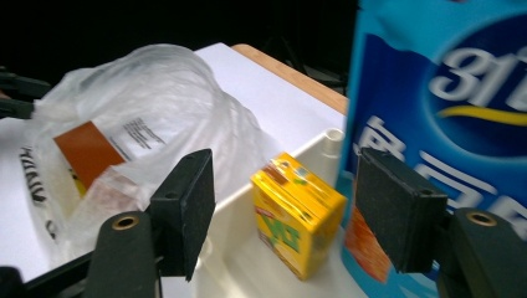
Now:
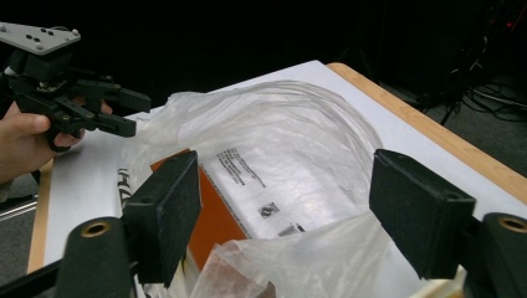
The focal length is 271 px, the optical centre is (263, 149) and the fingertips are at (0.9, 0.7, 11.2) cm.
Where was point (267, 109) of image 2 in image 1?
[155, 77]
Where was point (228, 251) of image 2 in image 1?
[109, 176]
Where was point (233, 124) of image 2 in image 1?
[128, 94]
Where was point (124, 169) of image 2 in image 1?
[27, 145]
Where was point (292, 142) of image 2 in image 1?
[188, 106]
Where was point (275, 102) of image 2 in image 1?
[159, 69]
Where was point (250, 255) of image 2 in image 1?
[131, 176]
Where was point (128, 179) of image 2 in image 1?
[31, 152]
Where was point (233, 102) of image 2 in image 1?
[121, 73]
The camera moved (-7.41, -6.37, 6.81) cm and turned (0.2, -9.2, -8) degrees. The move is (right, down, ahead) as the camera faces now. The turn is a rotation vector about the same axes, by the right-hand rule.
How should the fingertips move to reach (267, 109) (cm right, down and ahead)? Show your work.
Match in image 1: (155, 77)
Lens distortion: small
Without the rotation = (155, 77) rotated by (-0.2, 9.2, 8) degrees = (213, 71)
Parallax in x = 213 - 267 = -54 px
Pixels from centre = 213 - 263 = -50 px
Depth = (focal length * move right - pixels from centre * move ahead) / parallax = (271 * (-7.41) - (-50) * 6.81) / (-54) = (-2008.11 - (-340.5)) / (-54) = -1667.61 / (-54) = 30.9 cm
Right of the camera: about 0.6 cm
Down from the camera: about -4.5 cm
From the fingertips = (right, down, depth) - fingertips = (0.6, -4.5, 30.9) - (0.9, 0.7, 11.2) = (-0.3, -5.2, 19.7) cm
Between the fingers? no
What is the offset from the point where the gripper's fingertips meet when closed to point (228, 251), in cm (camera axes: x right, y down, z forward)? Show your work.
Match in image 1: (109, 176)
Lens distortion: small
Without the rotation = (109, 176) rotated by (-0.2, 9.2, 8) degrees = (160, 158)
Parallax in y = 158 - 251 = -93 px
Pixels from centre = 158 - 149 = 9 px
Depth = (focal length * move down - pixels from centre * move ahead) / parallax = (271 * (-6.37) - 9 * 6.81) / (-93) = (-1726.27 - 61.29) / (-93) = -1787.56 / (-93) = 19.2 cm
Right of the camera = (x - centre x) * depth / focal length = (228 - 263) * 19.2 / 271 = -2.5 cm
Down from the camera = (y - centre y) * depth / focal length = (251 - 149) * 19.2 / 271 = 7.2 cm
From the fingertips = (right, down, depth) - fingertips = (-2.5, 7.2, 19.2) - (0.9, 0.7, 11.2) = (-3.4, 6.5, 8.0) cm
Between the fingers? no
